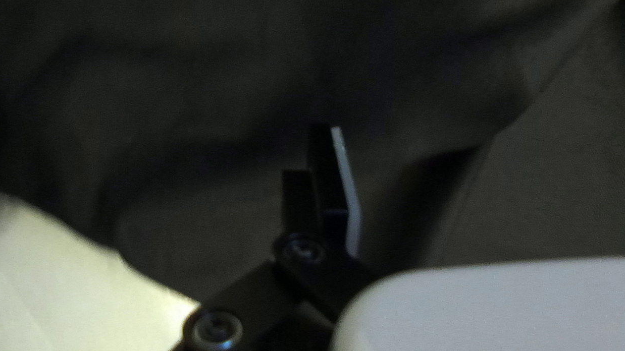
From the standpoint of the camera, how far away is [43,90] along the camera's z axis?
19.1 cm

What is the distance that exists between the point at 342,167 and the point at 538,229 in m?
0.135

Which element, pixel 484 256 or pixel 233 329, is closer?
pixel 233 329

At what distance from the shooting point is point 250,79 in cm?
19.8

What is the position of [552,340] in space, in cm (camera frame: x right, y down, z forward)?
(2.9, 2.0, 7.1)

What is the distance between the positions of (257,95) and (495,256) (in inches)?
4.62

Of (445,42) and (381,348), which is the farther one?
(445,42)

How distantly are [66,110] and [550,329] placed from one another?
17.7 cm

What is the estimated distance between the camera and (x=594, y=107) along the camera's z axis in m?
0.213

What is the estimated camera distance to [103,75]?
19.3 centimetres

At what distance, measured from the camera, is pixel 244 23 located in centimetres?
19.3

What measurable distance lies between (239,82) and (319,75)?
2.9 centimetres

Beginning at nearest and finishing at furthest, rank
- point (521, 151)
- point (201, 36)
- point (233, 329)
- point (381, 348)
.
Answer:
1. point (381, 348)
2. point (233, 329)
3. point (201, 36)
4. point (521, 151)

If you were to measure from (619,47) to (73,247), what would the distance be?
0.223 m

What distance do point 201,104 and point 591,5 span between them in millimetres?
144

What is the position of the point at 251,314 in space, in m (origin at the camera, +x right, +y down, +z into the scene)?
(-0.011, 0.025, 0.097)

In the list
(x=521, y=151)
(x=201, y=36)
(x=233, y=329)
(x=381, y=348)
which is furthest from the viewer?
(x=521, y=151)

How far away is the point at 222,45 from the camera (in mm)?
195

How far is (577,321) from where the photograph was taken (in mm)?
74

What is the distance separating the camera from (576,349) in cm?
7.0

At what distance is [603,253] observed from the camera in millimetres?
231

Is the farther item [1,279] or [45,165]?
[1,279]

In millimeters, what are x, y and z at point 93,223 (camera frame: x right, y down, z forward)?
(-86, 19, 209)
